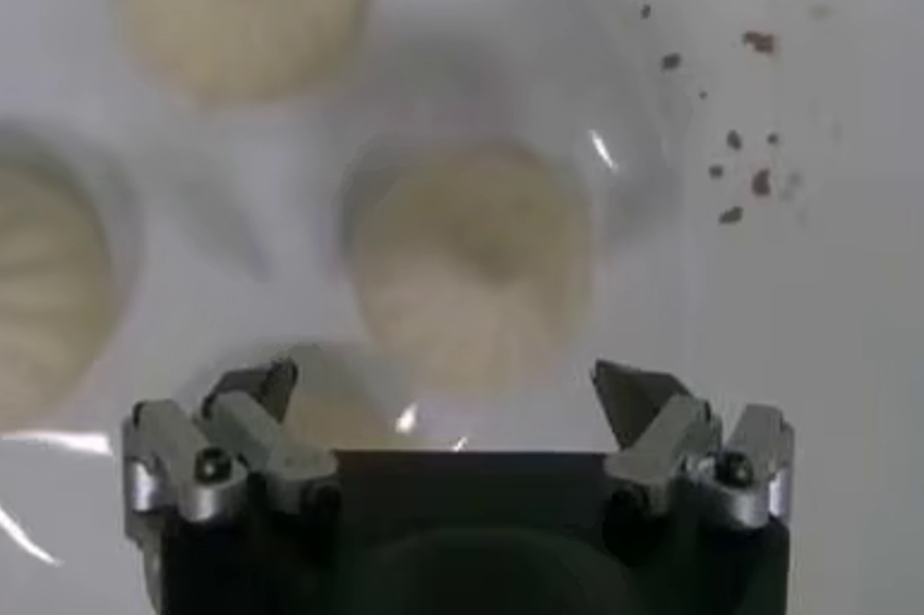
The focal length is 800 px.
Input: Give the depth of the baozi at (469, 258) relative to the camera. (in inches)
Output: 11.0 inches
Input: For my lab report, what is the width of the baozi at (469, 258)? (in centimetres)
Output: 8.6 centimetres
